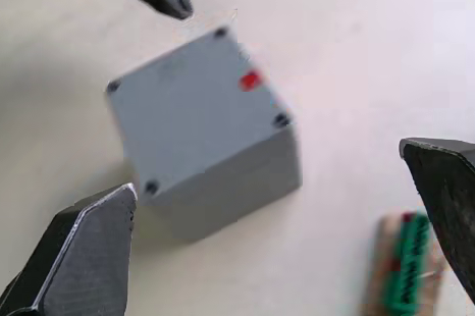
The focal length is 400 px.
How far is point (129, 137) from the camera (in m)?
0.175
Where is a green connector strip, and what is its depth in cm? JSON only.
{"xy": [408, 263], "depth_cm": 17.0}
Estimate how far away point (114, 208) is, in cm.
9.3
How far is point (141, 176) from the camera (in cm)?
16.4
